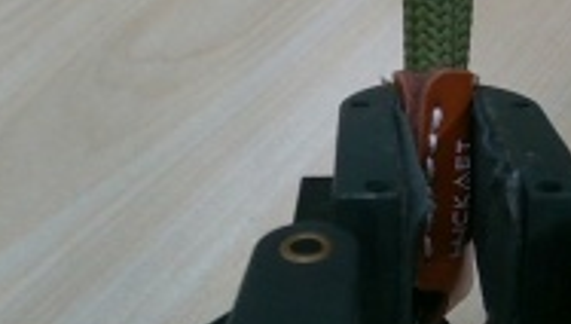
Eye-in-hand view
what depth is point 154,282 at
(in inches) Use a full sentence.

From the viewpoint of this photo, point 154,282 is 7.5 in away.

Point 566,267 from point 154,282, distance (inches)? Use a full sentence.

The distance separating point 566,267 and point 154,282 is roughly 5.3 in.

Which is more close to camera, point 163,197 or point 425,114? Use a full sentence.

Of point 163,197 and point 425,114, nearest the camera position is point 425,114.

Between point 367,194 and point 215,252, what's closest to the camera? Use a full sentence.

Comparing point 367,194 and point 215,252, the smaller distance from the camera belongs to point 367,194.

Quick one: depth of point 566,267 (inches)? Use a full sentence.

From the look of it, point 566,267 is 2.9 in from the camera.

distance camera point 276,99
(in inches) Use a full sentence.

From where the picture was taken, point 276,99 is about 8.5 in away.

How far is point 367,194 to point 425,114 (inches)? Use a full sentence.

The 3D distance between point 367,194 and point 425,114 comes to 1.0 in.

